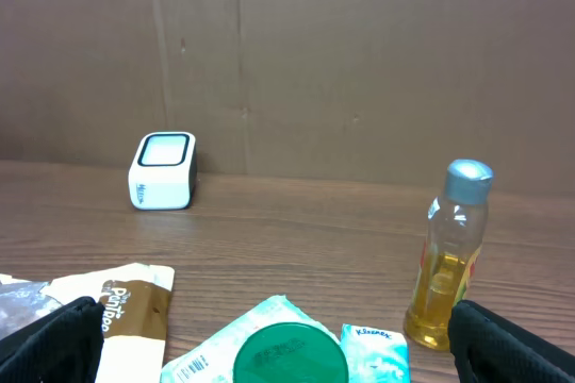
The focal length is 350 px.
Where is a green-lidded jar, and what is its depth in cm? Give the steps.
Position in the image: (289, 354)
Edges: (239, 352), (342, 352)
Size in pixels = 342 - 239 = 103 px
Physical size: about 5.8 cm
Distance = focal length * physical size / size in pixels = 350 * 5.8 / 103 = 19.7 cm
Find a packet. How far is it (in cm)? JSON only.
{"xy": [374, 347], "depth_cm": 27.0}
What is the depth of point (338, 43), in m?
0.54
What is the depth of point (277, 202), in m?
0.55
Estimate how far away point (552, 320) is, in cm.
32.9
